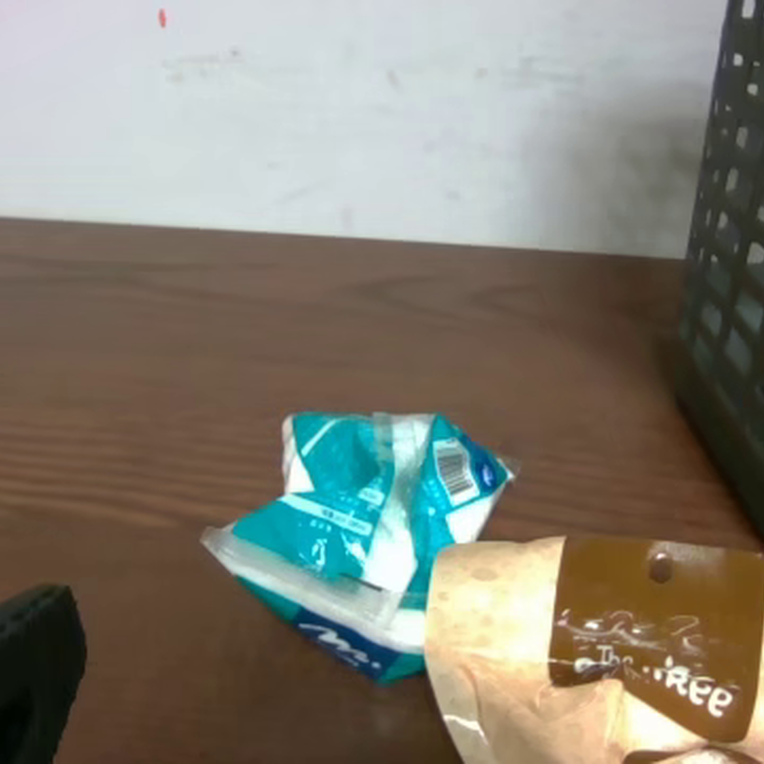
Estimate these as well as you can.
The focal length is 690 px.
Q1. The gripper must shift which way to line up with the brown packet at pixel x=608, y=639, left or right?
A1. right

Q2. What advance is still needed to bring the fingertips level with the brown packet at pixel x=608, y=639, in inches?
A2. 3.8

